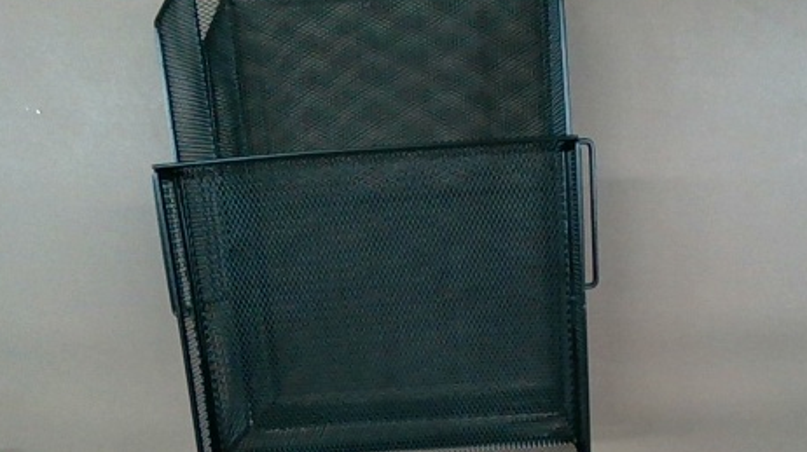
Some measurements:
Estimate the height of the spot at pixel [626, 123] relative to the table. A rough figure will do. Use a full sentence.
Measured up from the table, the spot at pixel [626, 123] is at 0cm.

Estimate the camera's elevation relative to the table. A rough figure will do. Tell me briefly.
The lens's height over the table is 55cm.

